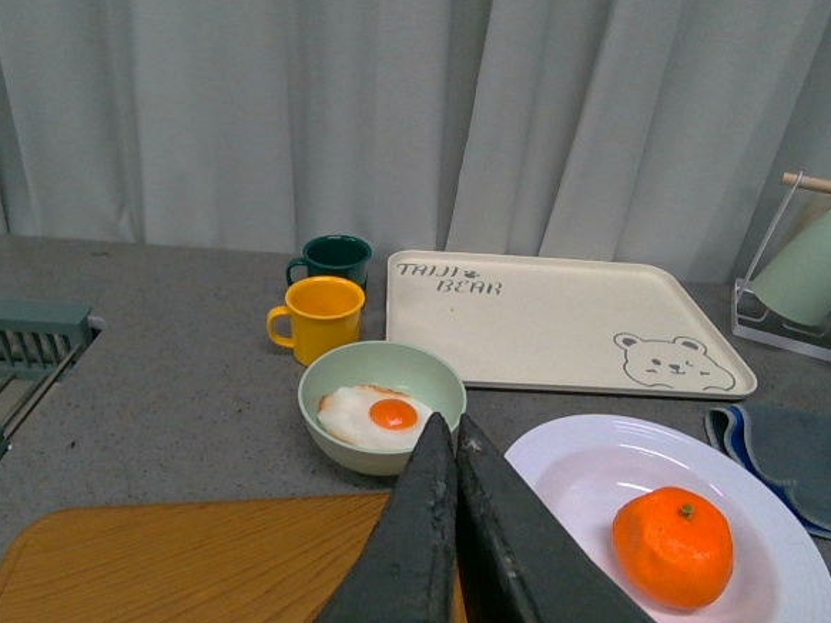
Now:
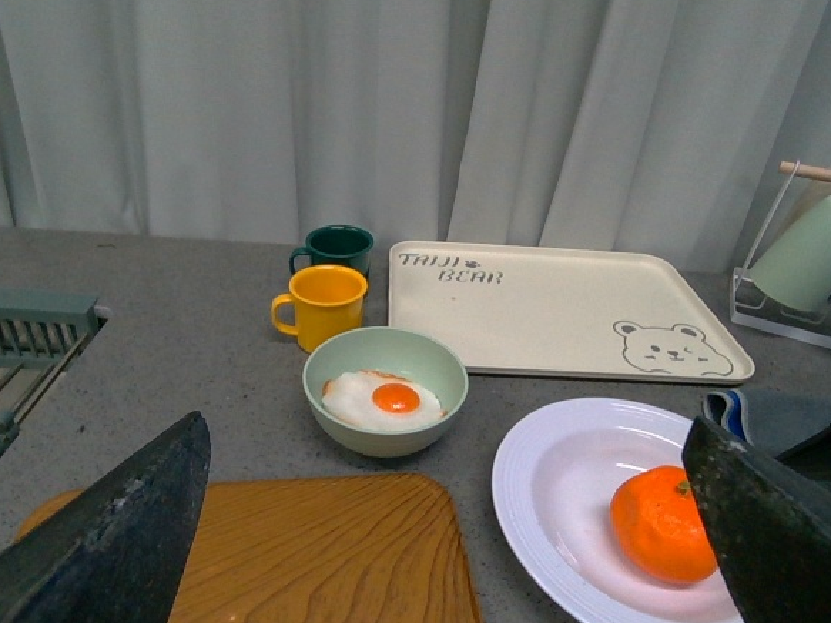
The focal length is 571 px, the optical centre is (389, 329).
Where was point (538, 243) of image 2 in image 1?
[538, 252]
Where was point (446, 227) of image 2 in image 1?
[445, 236]
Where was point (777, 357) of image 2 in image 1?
[779, 370]
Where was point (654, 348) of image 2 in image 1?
[655, 362]
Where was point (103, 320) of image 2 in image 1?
[96, 330]
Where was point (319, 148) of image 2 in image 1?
[317, 157]
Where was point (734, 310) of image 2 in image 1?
[736, 322]
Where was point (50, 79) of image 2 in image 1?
[45, 85]
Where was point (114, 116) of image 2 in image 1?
[110, 123]
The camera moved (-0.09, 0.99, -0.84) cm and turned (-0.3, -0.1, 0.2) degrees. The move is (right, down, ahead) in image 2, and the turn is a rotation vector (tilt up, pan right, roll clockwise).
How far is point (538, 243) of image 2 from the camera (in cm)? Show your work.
Match in image 1: (538, 252)
Lens distortion: small
Without the rotation = (538, 252) rotated by (0.3, 0.1, -0.2) degrees = (539, 248)
Disparity in y = 248 − 243 = 5 px, too small to triangulate
Depth ≈ 76.1 cm
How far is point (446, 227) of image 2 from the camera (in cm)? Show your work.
Match in image 1: (445, 236)
Lens distortion: small
Without the rotation = (445, 236) rotated by (0.3, 0.1, -0.2) degrees = (446, 233)
Disparity in y = 233 − 227 = 6 px, too small to triangulate
Depth ≈ 75.8 cm
